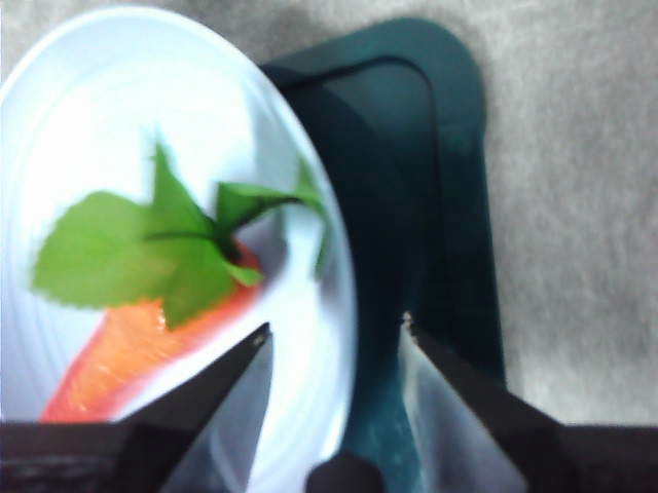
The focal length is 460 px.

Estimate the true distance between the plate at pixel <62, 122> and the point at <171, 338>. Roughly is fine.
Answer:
108 mm
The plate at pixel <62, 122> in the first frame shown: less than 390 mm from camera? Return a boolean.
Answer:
True
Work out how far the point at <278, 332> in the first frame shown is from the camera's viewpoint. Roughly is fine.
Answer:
161 mm
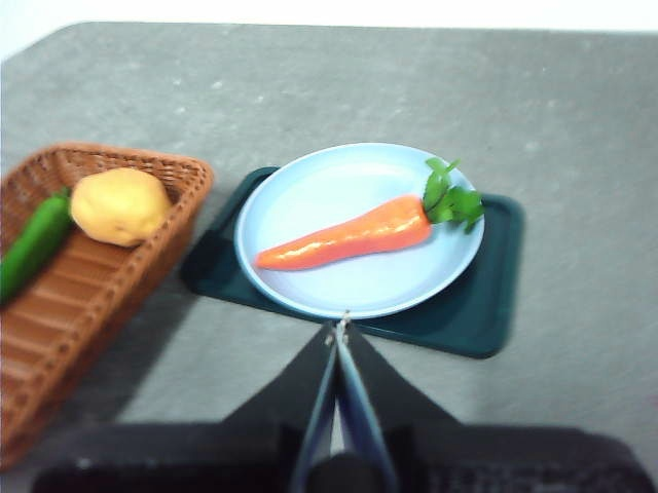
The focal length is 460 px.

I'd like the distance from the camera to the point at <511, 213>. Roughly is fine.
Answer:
397 mm
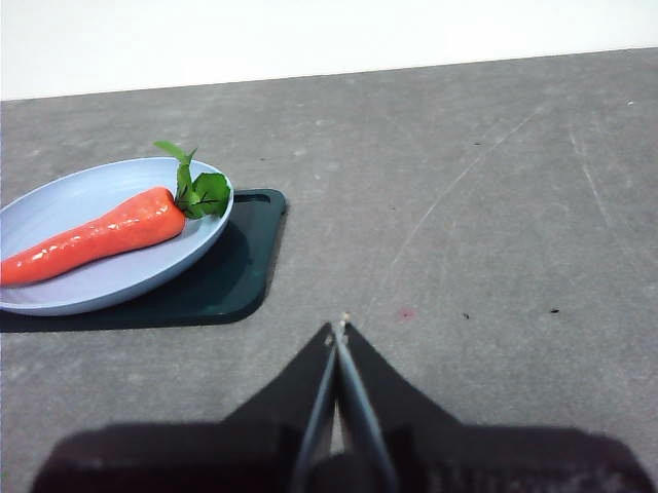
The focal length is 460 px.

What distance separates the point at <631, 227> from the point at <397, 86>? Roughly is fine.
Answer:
393 mm
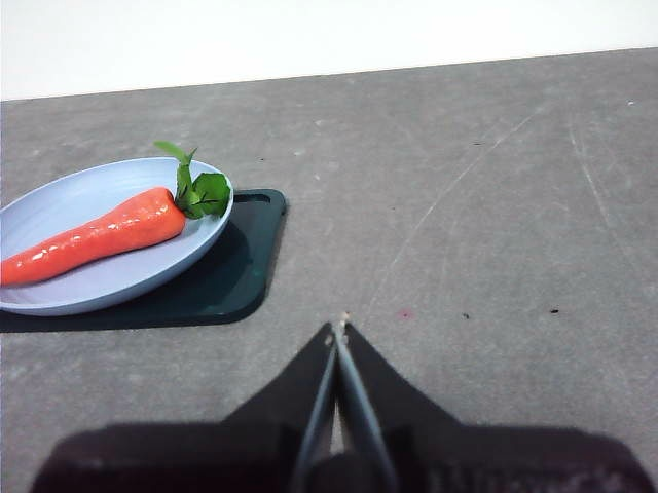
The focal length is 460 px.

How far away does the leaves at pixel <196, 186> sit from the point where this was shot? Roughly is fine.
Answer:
358 mm
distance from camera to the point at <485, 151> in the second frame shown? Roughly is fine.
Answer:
474 mm
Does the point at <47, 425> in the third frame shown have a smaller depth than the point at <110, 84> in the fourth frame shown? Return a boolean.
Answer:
True
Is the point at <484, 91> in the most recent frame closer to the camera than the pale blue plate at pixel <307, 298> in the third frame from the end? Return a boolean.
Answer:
False
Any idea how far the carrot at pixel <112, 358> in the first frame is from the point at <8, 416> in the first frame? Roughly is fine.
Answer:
92 mm
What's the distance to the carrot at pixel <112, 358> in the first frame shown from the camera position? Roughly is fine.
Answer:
158 mm
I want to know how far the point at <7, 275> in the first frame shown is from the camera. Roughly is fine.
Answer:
216 mm
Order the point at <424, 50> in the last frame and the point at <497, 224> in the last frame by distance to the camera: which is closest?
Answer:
The point at <497, 224> in the last frame
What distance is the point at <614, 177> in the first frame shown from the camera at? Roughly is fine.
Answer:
119 mm
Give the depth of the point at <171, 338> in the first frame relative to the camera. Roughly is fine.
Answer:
147 mm
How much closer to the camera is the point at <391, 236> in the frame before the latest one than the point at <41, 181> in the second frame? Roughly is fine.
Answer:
70 mm
